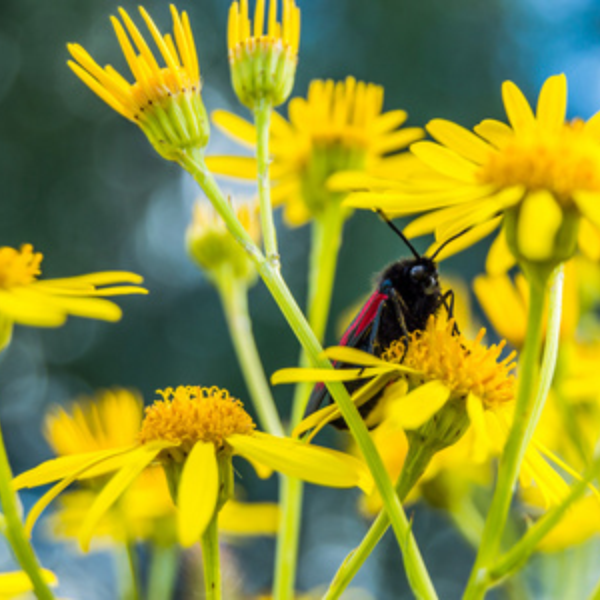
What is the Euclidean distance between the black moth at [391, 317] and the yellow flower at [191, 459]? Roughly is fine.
24 mm
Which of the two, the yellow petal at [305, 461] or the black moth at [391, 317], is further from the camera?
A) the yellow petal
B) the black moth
B
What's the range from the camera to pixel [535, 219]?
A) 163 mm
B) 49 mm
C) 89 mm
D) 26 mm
C
